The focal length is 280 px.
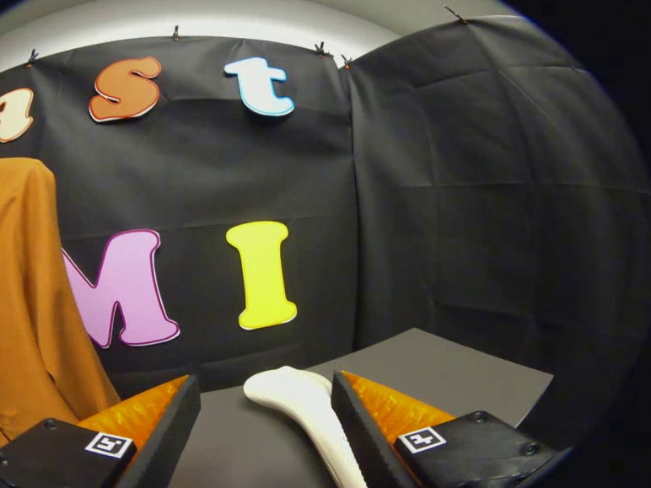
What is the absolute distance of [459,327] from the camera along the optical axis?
0.756 metres

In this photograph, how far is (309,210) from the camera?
82.7 cm

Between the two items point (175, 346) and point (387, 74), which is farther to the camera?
point (387, 74)

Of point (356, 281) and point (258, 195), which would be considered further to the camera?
point (356, 281)

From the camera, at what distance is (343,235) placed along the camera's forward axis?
2.982ft

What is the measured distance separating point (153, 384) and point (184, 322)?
22.3cm

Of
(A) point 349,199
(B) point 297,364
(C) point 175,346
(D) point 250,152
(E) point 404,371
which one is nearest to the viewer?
(E) point 404,371

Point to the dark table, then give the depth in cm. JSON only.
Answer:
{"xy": [444, 377], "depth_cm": 32.0}

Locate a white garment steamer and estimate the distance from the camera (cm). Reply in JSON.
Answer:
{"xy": [309, 420], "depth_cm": 20.8}

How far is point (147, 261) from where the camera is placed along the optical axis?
1.729ft

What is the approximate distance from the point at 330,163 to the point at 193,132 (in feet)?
1.465

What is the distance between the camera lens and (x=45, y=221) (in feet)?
0.513

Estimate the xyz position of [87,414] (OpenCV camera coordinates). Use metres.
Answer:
(-0.222, 0.194, 0.140)

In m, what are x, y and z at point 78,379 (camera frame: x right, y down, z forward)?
(-0.229, 0.150, 0.151)

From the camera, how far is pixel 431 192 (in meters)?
0.787

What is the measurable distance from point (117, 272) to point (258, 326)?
1.353 feet

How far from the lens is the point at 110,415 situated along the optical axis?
0.064 meters

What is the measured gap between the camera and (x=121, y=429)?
5.8 cm

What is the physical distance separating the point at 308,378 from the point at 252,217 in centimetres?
52.9
